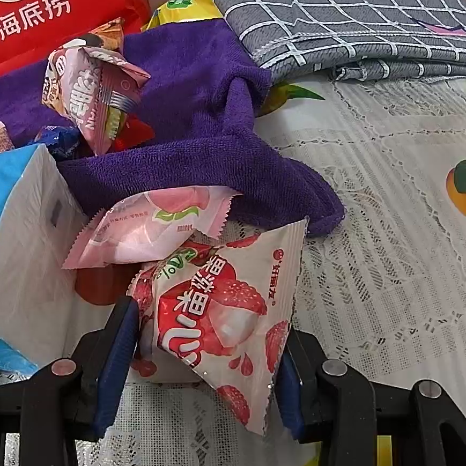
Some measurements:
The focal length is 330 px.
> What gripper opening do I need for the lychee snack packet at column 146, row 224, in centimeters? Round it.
3 centimeters
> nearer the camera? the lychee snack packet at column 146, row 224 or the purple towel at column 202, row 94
The lychee snack packet
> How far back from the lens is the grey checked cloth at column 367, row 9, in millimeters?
249 millimeters
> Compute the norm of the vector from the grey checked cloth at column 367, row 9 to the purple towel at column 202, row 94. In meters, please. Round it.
0.20 meters
